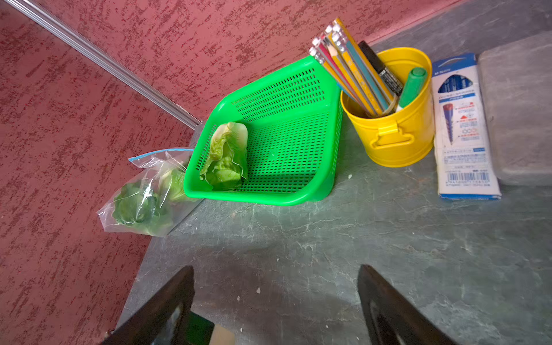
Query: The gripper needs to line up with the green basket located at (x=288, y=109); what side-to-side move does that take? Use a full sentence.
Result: The left/right gap between the gripper fingers and the green basket measures 34 mm to the right.
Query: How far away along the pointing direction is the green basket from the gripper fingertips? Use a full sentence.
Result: Ignoring sideways offset, the green basket is ahead of the fingertips along the gripper's axis by 408 mm.
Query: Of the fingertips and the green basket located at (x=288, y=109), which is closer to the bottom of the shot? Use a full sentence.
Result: The fingertips are closer to the bottom edge than the green basket located at (x=288, y=109).
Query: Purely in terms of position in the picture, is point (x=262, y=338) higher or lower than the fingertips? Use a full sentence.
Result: In the picture, point (x=262, y=338) appears lower than the fingertips.
